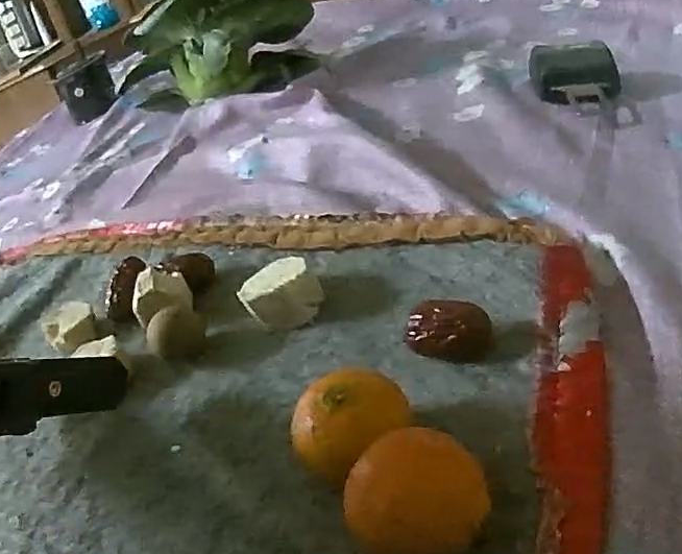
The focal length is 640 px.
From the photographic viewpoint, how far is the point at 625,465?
0.15 metres

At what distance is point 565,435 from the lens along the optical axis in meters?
0.17

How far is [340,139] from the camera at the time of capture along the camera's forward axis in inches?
13.21

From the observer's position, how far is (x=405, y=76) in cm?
44.5

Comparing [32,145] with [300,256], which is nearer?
[300,256]

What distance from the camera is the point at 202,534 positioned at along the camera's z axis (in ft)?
0.58

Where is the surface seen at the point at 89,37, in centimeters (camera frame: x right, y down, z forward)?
(-68.6, -67.5, 157.1)

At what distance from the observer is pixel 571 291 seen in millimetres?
202

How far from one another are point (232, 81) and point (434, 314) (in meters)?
0.35

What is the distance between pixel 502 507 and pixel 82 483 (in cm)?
14.9

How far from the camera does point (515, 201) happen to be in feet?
0.90

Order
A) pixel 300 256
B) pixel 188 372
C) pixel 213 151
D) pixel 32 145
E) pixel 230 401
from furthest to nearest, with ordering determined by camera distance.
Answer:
pixel 32 145 > pixel 213 151 > pixel 300 256 > pixel 188 372 > pixel 230 401

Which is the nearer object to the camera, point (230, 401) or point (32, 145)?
point (230, 401)

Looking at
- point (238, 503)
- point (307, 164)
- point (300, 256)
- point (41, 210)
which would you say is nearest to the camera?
point (238, 503)

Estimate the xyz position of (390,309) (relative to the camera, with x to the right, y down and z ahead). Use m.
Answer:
(0.018, 0.012, 0.232)

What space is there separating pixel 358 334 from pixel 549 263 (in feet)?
0.23

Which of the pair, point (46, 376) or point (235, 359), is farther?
point (235, 359)

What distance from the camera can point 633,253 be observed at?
0.22m

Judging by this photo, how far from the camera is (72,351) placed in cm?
27.5

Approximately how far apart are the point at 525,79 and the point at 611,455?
11.65 inches

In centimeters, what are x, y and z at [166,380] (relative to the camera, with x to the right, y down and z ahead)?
(-6.8, 3.7, 24.2)

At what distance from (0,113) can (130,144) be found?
149.7 centimetres

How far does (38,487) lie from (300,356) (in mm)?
114
